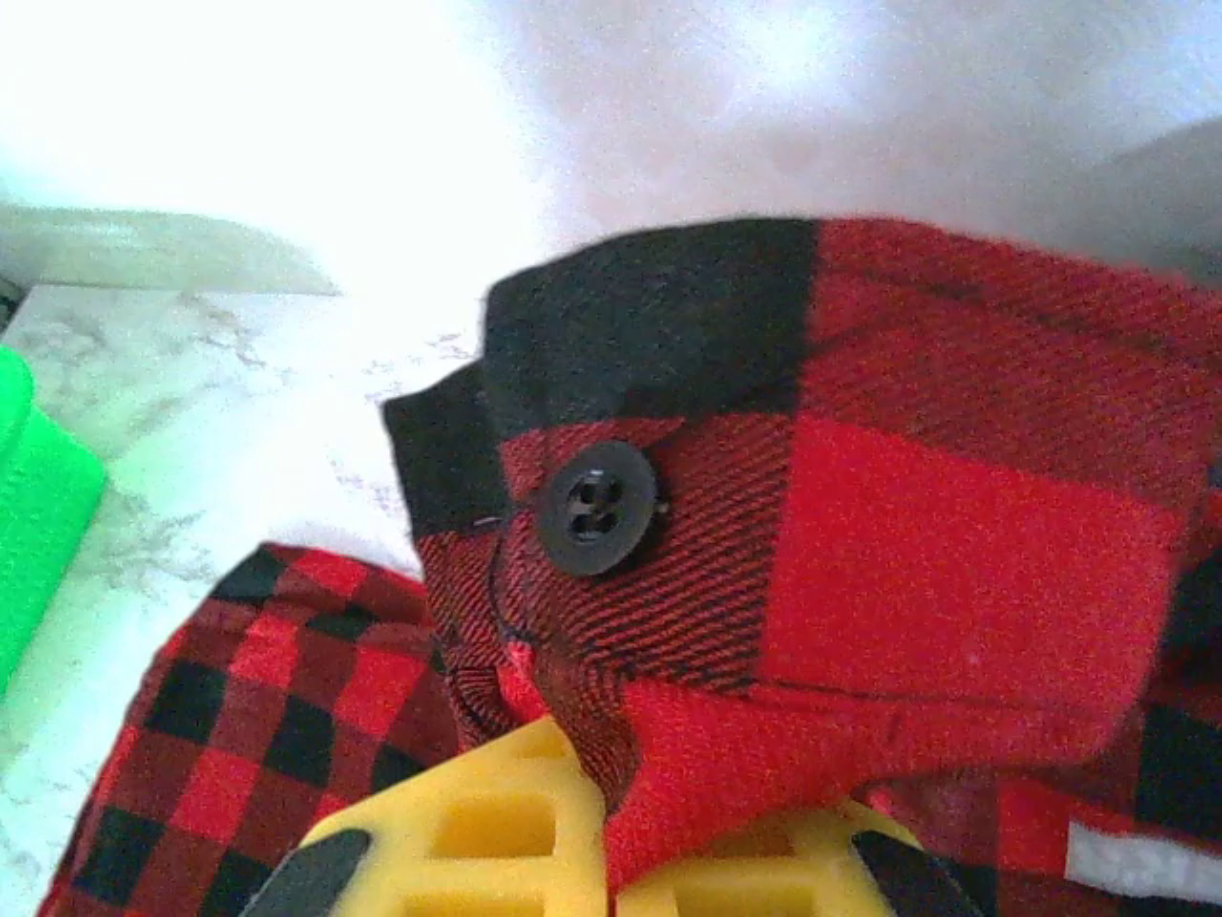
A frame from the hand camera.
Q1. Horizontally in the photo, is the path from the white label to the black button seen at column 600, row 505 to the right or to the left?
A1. left

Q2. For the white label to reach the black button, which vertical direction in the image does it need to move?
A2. up

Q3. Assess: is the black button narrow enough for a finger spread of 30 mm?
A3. yep

